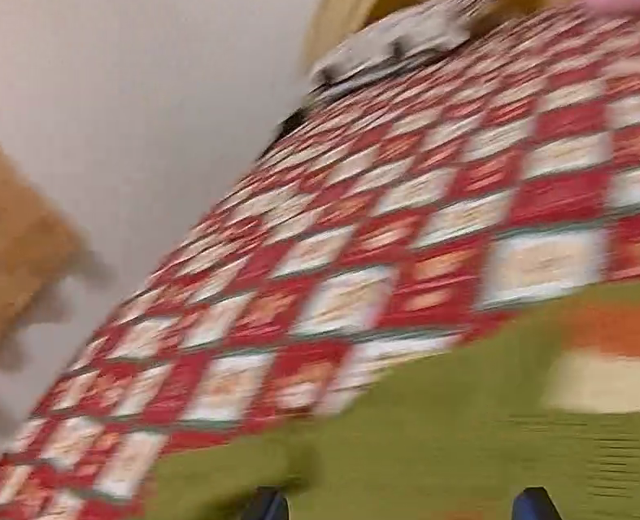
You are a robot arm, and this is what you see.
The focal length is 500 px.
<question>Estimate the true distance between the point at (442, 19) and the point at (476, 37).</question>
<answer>0.16m</answer>
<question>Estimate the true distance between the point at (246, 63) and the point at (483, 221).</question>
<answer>1.82m</answer>
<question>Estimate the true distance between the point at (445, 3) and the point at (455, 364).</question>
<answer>1.30m</answer>
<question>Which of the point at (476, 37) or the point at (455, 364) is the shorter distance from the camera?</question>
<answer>The point at (455, 364)</answer>
